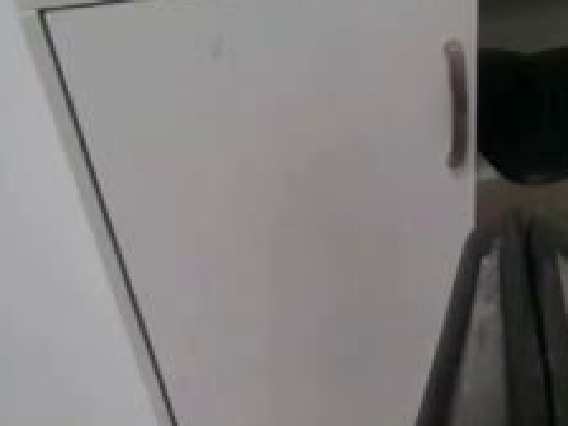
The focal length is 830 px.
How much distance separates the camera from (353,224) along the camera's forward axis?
539mm

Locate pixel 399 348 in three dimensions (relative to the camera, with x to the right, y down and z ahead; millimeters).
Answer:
(85, 100, 610)

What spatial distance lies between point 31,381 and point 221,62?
1.819 feet

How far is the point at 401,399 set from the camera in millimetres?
641

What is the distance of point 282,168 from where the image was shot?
507mm

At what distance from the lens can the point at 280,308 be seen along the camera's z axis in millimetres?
564

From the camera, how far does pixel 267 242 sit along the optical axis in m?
0.534

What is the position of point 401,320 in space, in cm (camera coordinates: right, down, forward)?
(8.5, 7.8, 59.6)

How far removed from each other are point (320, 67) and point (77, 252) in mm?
428

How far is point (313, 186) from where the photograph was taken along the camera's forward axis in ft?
1.697

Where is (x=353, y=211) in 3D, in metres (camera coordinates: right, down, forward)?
(0.045, 0.000, 0.534)

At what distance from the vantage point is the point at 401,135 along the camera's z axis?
0.509 metres

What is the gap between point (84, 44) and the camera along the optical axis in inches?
17.64

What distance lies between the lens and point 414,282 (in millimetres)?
577

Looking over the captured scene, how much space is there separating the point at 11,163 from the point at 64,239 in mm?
87

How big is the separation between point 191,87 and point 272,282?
14.4cm
